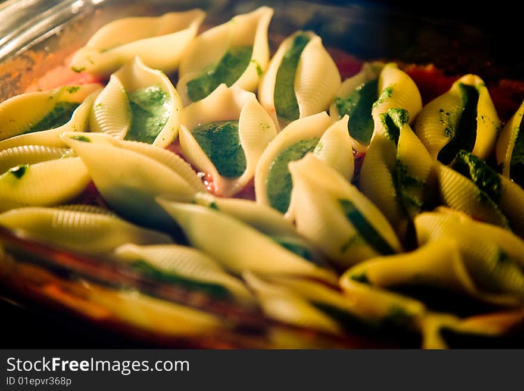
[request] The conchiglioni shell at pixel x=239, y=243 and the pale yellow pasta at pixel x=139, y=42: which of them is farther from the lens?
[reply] pale yellow pasta
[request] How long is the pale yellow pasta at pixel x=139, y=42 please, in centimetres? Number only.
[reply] 5.9
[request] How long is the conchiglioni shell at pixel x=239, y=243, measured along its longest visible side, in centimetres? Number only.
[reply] 6.2
